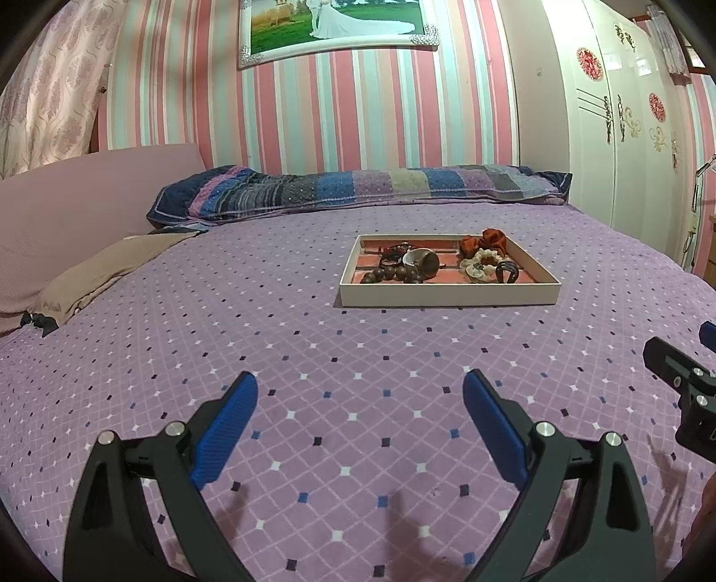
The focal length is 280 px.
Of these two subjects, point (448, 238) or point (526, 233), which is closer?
point (448, 238)

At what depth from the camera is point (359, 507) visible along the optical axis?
0.138 meters

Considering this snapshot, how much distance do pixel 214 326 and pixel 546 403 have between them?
1.337 ft

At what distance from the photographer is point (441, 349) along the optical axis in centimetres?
27.8

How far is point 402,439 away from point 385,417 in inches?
0.98

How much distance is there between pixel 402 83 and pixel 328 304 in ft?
5.652

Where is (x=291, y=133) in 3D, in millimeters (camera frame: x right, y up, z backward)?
(-438, 1058, -1569)

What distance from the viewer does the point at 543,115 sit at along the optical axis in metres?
1.090

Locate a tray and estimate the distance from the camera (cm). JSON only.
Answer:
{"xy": [447, 295], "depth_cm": 35.6}

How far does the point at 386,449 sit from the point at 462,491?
0.066 m

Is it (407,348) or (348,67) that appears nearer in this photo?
(407,348)

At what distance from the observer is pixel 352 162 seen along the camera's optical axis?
1651 millimetres

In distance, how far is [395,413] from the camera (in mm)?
210

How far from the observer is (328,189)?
1.130 m

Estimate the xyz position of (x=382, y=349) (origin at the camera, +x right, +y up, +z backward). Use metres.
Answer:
(0.026, -0.060, -0.291)

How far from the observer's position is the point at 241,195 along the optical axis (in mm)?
1184

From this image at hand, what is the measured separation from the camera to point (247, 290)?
0.459 meters
